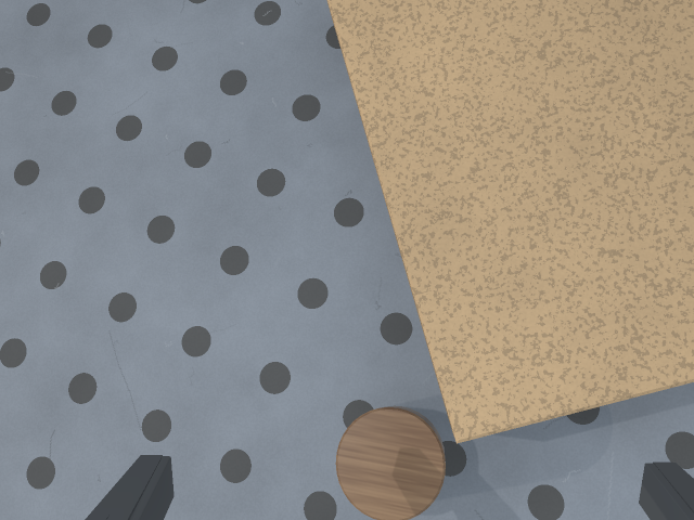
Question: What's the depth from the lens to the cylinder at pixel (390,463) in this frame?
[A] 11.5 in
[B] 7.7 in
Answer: [B] 7.7 in

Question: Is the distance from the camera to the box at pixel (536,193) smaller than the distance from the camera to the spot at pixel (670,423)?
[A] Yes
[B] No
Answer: [A] Yes

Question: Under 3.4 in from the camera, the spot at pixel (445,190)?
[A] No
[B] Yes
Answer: [A] No

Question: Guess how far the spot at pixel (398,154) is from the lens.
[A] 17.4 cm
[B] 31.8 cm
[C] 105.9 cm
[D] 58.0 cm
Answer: [A] 17.4 cm

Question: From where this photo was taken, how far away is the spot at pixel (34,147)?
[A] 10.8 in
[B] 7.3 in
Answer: [A] 10.8 in

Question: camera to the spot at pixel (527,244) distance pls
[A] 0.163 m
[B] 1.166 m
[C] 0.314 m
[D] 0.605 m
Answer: [A] 0.163 m

